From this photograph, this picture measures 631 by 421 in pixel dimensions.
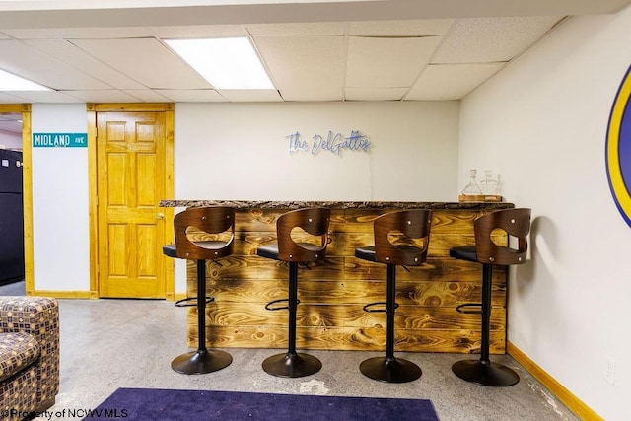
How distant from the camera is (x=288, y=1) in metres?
1.94

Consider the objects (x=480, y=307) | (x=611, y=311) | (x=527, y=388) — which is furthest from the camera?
(x=480, y=307)

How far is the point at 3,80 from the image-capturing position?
3.79 m

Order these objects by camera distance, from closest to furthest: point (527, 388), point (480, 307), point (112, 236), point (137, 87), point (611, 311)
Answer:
1. point (611, 311)
2. point (527, 388)
3. point (480, 307)
4. point (137, 87)
5. point (112, 236)

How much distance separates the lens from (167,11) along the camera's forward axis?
2.03 metres

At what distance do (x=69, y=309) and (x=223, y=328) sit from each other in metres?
2.40

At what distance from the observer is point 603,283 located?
79.2 inches

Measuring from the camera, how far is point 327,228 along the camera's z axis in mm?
2621

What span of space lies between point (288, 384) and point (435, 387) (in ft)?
3.31

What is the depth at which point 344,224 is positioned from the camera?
298cm

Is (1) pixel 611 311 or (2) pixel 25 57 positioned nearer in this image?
(1) pixel 611 311

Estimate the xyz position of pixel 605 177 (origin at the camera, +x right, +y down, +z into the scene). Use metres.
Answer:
(1.61, -0.18, 1.99)

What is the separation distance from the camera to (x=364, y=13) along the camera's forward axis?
204 cm

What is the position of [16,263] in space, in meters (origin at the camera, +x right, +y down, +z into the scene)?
(-4.58, 0.81, 5.48)

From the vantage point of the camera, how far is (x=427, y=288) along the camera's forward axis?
9.73 feet

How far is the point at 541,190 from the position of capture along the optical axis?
2.59m

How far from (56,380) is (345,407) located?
175cm

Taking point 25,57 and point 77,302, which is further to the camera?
point 77,302

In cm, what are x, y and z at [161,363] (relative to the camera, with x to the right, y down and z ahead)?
(-120, 119, 280)

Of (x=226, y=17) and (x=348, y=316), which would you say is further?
(x=348, y=316)

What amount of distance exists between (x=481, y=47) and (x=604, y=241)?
1691 millimetres

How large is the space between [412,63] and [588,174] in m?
1.69

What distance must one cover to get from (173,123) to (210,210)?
101 inches
